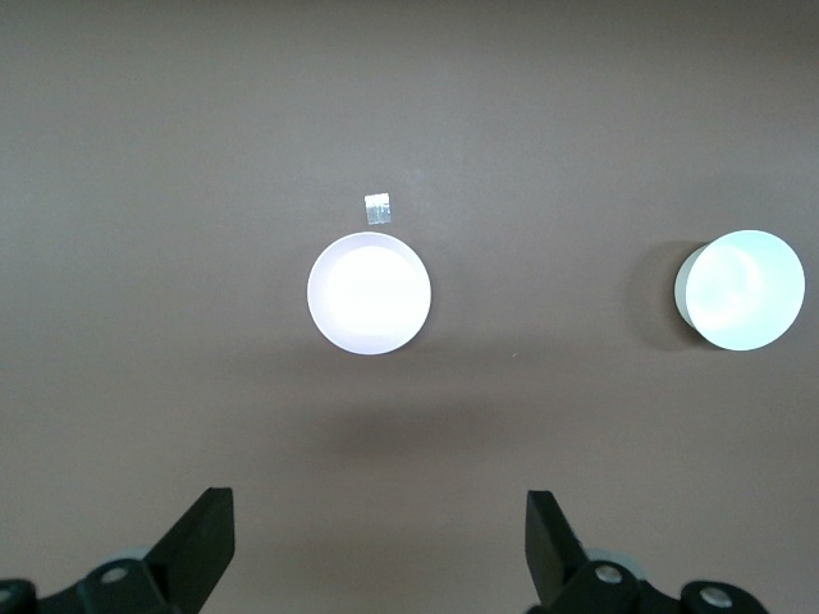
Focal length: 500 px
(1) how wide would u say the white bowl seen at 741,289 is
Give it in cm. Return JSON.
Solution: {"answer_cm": 12.0}
